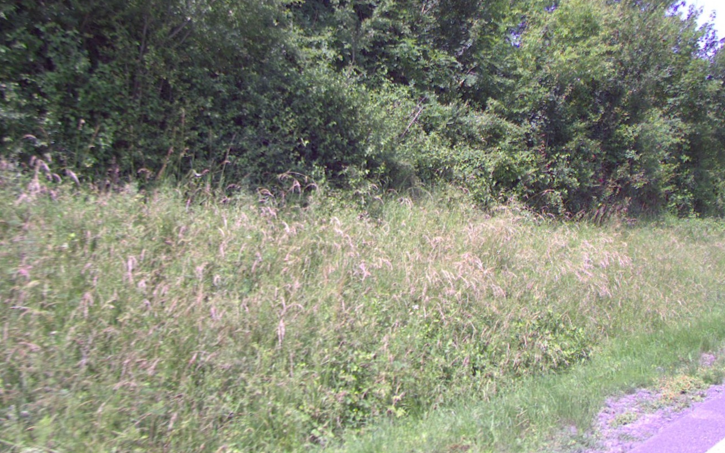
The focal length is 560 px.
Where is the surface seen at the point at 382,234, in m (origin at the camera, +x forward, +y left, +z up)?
(7.91, -0.27, -0.11)

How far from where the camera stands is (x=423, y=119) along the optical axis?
11615mm

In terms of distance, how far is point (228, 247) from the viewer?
5906mm

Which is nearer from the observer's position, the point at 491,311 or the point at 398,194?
the point at 491,311

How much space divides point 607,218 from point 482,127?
470 cm

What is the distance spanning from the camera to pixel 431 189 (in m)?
10.3

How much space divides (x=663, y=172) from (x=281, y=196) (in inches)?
516

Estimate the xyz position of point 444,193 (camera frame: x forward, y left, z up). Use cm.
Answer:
(1024, -146, 58)

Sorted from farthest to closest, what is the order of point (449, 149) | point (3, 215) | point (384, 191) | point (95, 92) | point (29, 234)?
point (449, 149)
point (384, 191)
point (95, 92)
point (3, 215)
point (29, 234)

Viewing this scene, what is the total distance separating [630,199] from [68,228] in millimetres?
14498

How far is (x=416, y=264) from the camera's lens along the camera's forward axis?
7261mm

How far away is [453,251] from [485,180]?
331 centimetres

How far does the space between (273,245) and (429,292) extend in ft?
6.69

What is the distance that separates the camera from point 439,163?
1061 centimetres

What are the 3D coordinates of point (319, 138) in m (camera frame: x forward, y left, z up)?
(8.62, 0.66, 1.29)

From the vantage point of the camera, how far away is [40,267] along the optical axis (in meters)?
4.69

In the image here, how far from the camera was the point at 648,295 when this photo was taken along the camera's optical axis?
10.6m

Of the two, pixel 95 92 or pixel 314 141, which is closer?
pixel 95 92

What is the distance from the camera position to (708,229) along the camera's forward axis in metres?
17.1

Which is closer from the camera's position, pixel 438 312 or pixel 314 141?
pixel 438 312

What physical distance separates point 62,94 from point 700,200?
867 inches

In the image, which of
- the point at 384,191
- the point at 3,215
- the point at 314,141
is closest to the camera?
the point at 3,215

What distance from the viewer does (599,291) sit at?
981 cm
